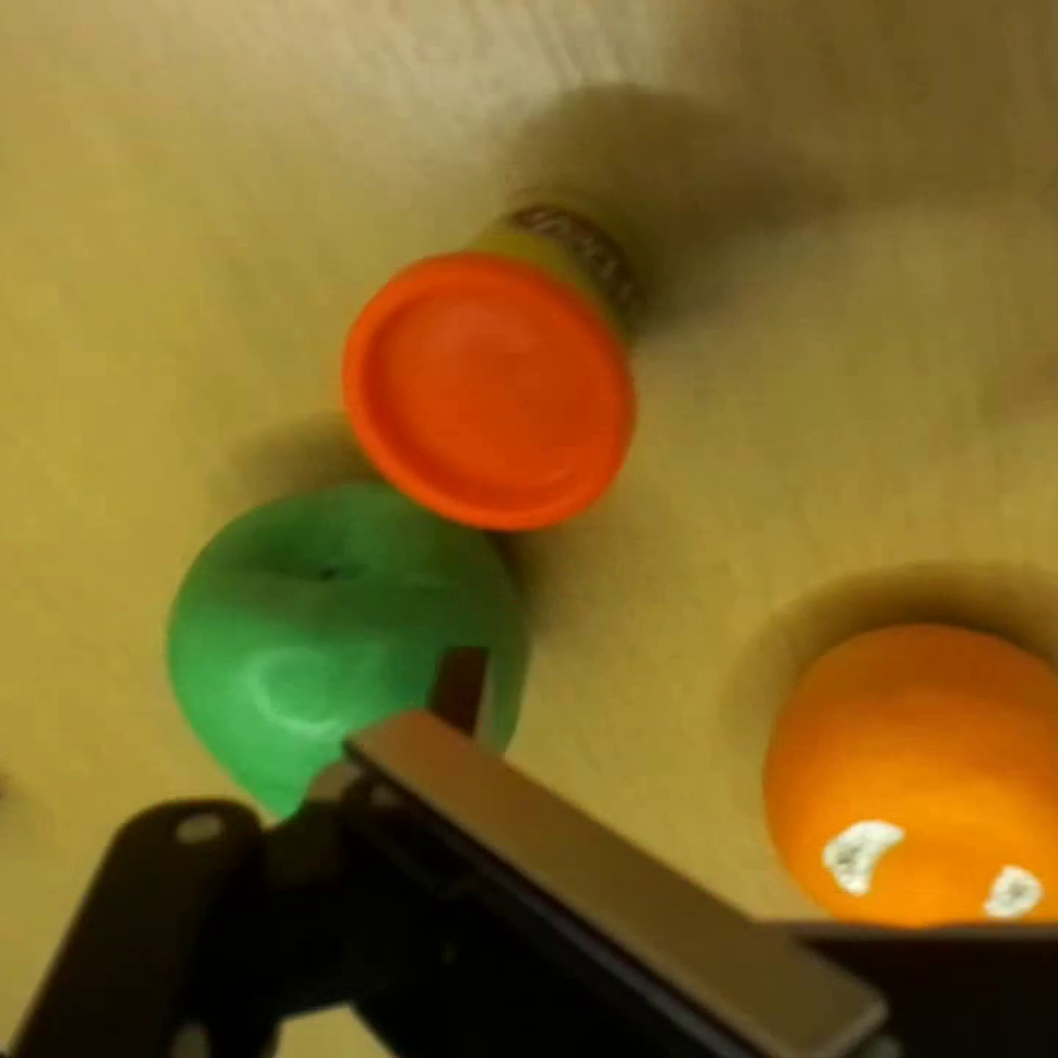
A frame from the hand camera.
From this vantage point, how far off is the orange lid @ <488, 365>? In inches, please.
7.1 inches

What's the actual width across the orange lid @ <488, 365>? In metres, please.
0.051 metres

